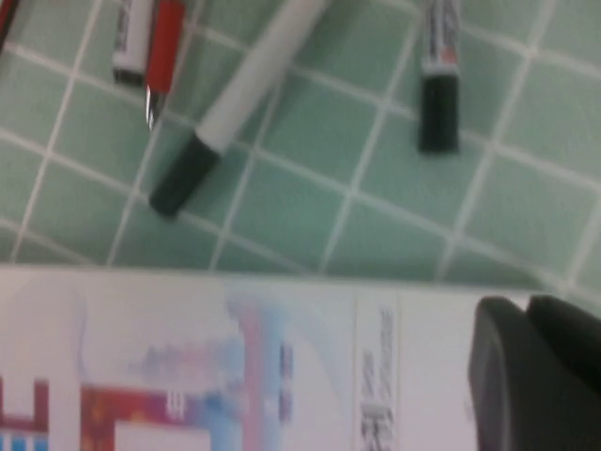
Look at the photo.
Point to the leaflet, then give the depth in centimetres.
208,357, 26 cm

